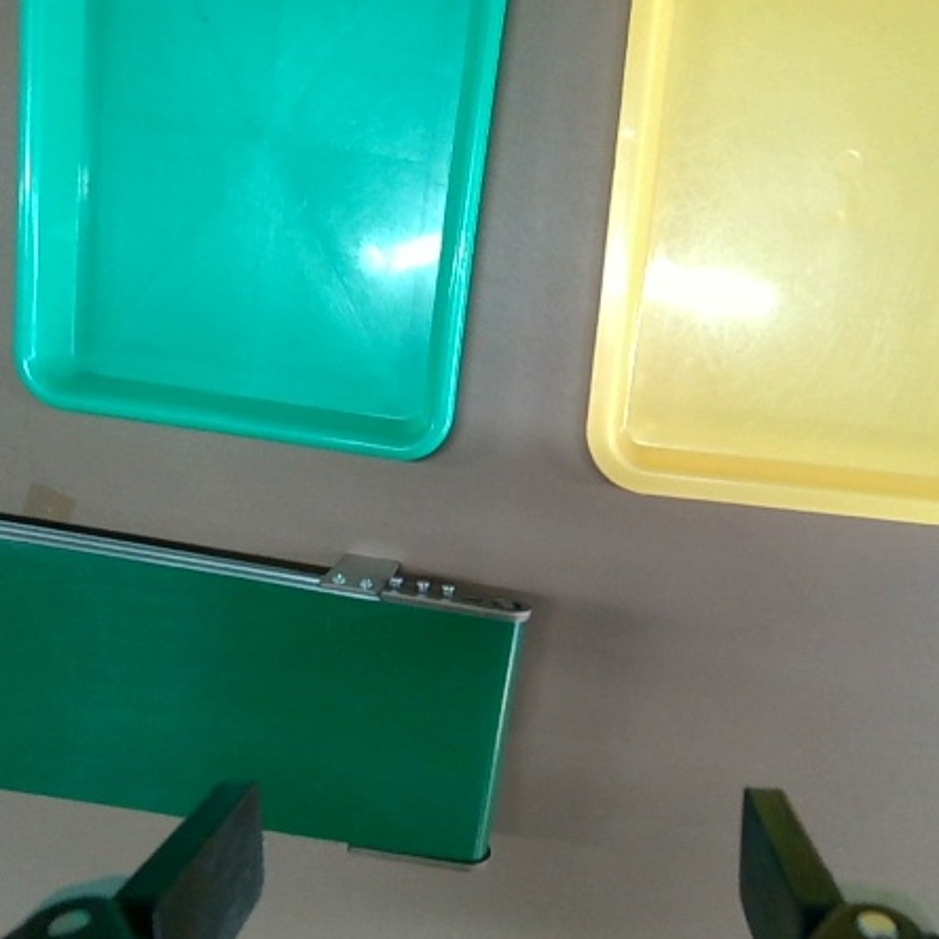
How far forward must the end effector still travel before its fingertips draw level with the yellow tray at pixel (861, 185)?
0.324 m.
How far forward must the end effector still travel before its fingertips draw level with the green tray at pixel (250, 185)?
0.332 m.
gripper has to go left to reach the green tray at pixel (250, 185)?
Yes.
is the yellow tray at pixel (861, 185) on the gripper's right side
Yes.
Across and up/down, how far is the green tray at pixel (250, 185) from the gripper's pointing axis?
Left by 0.166 m, up by 0.211 m.
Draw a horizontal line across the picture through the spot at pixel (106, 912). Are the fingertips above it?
Yes.
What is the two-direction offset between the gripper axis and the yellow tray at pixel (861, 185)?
Right by 0.183 m, up by 0.209 m.
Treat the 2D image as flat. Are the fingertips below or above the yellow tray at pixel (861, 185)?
Below.
